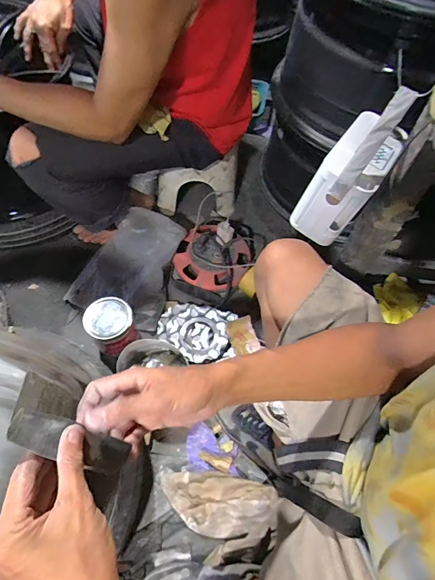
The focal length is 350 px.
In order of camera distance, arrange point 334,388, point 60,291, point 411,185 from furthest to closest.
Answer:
point 60,291 → point 411,185 → point 334,388

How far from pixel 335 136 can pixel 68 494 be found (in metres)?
0.83

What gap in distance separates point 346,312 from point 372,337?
0.14 meters

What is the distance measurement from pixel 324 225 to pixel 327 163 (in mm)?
119

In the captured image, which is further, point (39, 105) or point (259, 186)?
point (259, 186)

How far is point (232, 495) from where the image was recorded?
2.335 ft

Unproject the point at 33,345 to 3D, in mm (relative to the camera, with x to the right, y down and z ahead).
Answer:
(-220, 67, 423)

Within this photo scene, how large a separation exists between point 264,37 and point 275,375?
1365mm

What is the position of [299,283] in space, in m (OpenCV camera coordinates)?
(0.134, -0.011, 0.578)

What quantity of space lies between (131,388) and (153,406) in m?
0.05

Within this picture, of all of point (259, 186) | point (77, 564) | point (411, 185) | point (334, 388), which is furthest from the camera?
point (259, 186)

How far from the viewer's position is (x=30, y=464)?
0.29 metres

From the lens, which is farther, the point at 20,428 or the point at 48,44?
the point at 48,44

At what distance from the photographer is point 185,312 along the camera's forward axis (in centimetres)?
89.1

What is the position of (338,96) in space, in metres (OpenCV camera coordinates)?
(0.263, -0.419, 0.765)

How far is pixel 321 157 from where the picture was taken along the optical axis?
34.51 inches

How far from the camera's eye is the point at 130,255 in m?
0.92

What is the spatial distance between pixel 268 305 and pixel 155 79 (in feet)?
1.36

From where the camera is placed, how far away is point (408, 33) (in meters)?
0.60

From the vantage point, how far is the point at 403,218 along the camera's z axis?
0.64 metres

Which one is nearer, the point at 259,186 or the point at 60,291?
the point at 60,291

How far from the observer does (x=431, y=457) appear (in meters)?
0.29

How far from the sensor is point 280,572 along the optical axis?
450mm
